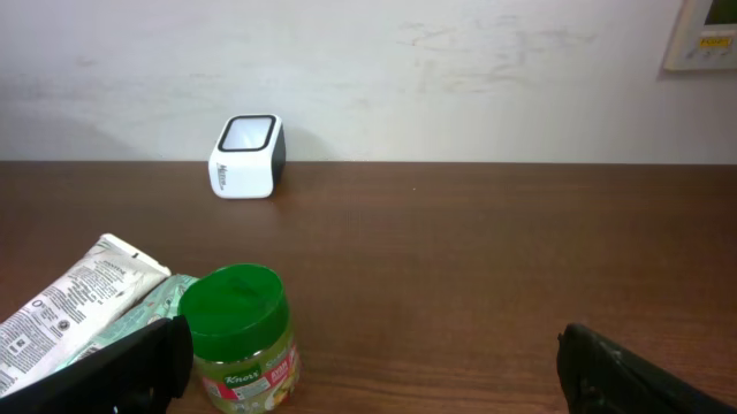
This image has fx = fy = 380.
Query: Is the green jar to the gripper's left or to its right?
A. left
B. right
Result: A. left
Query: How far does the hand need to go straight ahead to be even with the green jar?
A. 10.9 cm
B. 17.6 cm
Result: A. 10.9 cm
